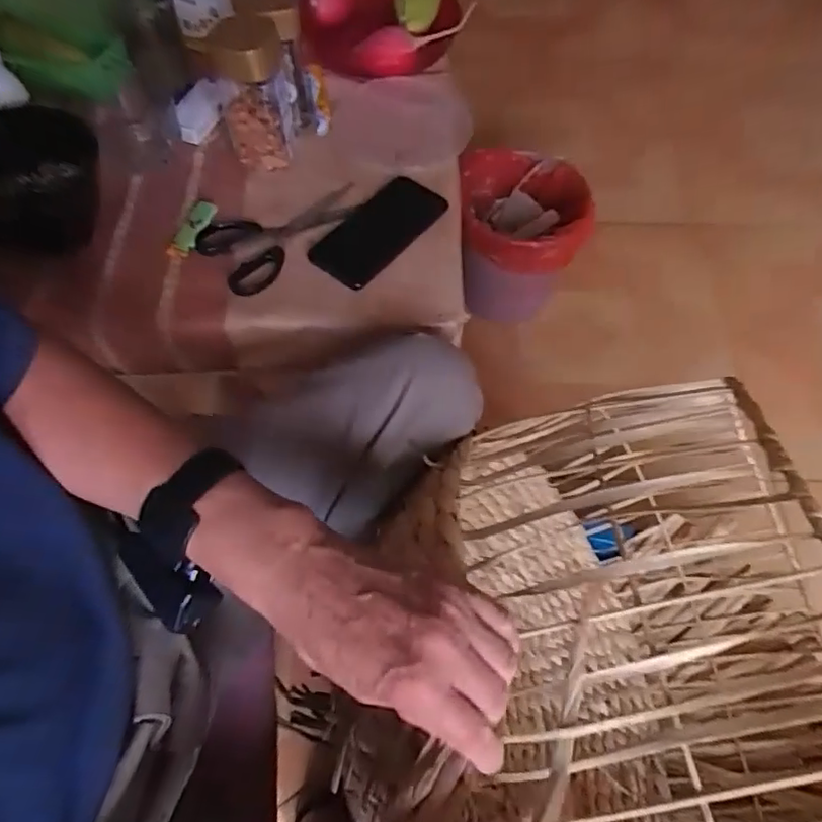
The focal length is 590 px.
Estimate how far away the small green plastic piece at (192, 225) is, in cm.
64.5
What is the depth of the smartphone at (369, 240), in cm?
65.5
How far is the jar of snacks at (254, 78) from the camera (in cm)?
66.0
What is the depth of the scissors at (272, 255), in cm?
65.9
